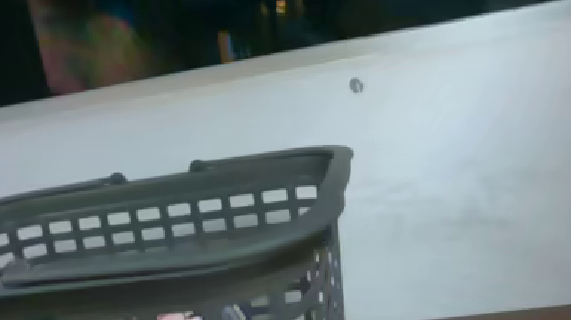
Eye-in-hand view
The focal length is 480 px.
i need the depth for the point at (270, 27)
Report lengths in centimeters.

65.7 centimetres.

Range to the point at (89, 193), in centimeters?

Close to 55.7 centimetres.

Give me the range from the camera to the point at (321, 73). Report lengths in centimeters.

It's roughly 62.1 centimetres from the lens.

Depth reading at the point at (362, 234), in centimeters?

Estimated at 64.5 centimetres.

